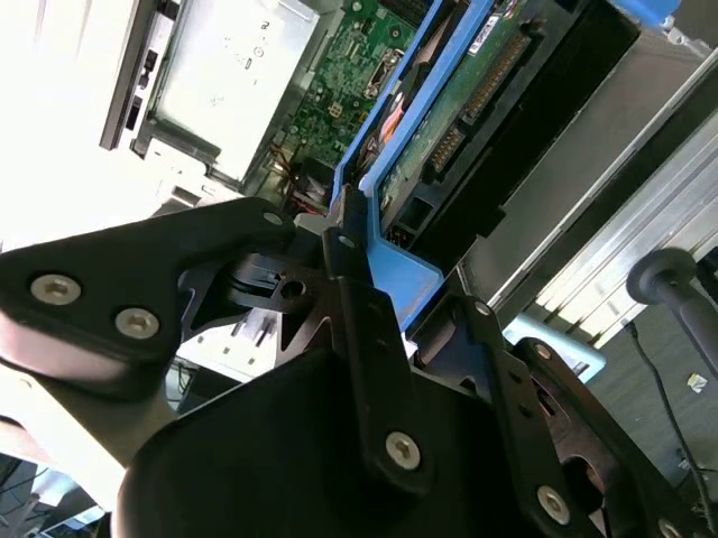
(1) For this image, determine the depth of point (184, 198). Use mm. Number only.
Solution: 480
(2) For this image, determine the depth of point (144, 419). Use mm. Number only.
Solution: 68
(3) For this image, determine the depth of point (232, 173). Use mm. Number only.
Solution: 344
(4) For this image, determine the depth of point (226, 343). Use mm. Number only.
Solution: 640
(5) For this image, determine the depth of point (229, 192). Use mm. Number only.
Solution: 339
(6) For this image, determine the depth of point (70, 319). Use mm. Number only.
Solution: 64
